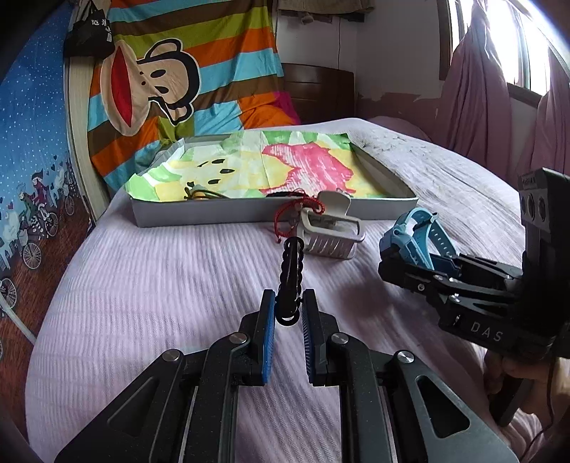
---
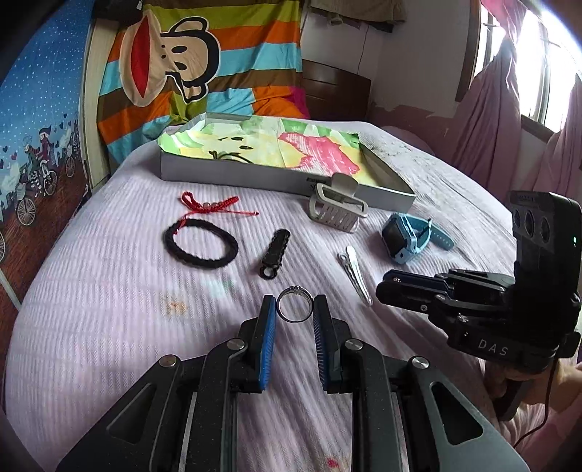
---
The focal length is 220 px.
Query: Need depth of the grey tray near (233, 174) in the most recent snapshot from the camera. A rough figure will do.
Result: 22 centimeters
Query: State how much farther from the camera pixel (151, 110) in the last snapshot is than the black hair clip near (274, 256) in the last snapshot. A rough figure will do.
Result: 66 centimeters
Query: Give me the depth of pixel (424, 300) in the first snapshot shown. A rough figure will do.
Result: 16 centimeters
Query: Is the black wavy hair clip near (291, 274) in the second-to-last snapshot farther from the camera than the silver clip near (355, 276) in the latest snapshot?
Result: no
